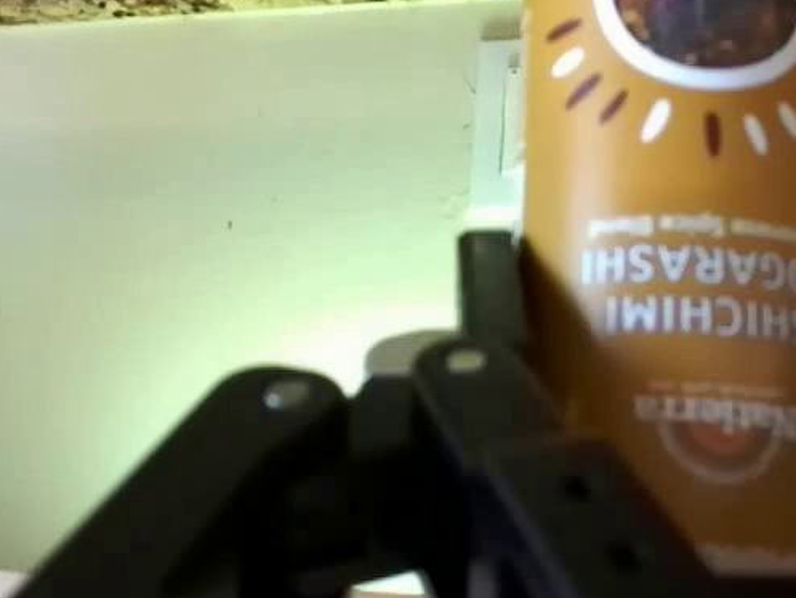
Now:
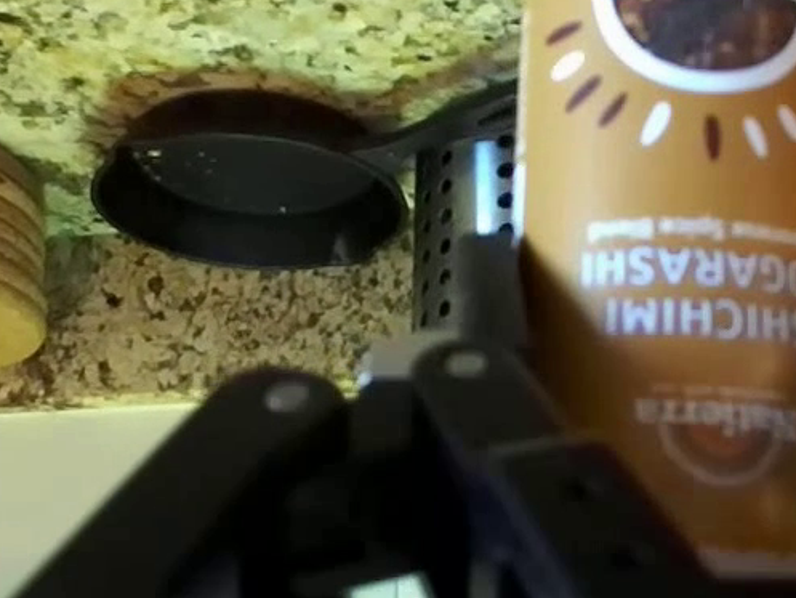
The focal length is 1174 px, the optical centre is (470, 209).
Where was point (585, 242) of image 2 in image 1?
moved
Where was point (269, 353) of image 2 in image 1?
out of view
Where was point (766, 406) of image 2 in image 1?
moved
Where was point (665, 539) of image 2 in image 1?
on the gripper
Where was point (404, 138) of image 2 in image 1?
out of view
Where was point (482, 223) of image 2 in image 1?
out of view
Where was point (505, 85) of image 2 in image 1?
out of view
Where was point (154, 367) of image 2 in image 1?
out of view
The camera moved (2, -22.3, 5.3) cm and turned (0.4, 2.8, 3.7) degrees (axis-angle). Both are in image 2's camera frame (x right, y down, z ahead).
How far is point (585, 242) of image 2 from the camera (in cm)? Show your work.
Match in image 1: it moved, so can't triangulate
Depth ≈ 14.9 cm
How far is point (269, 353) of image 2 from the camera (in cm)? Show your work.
Match in image 1: out of view, so can't triangulate
Depth ≈ 65.0 cm
